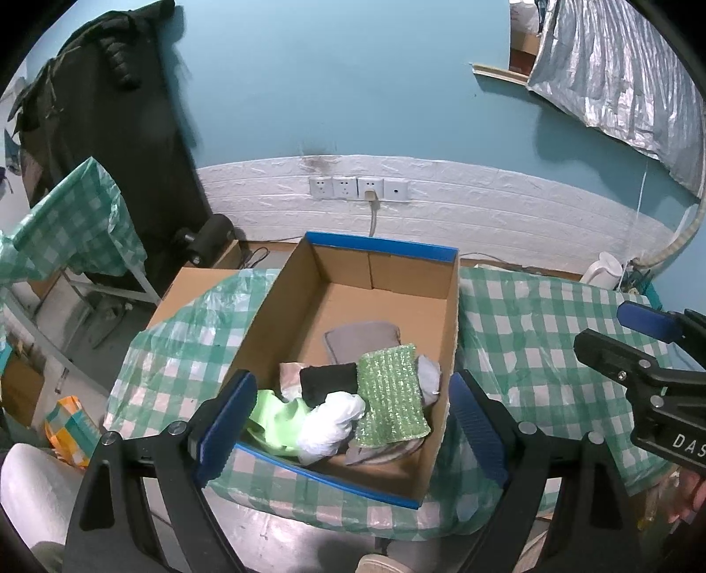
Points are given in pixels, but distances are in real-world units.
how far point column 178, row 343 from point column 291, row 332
About 23.3 centimetres, straight-line.
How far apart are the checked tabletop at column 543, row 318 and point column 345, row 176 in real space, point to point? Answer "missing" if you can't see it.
~72.6 centimetres
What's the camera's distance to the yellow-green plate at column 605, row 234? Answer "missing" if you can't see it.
missing
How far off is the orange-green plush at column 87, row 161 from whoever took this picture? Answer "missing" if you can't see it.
missing
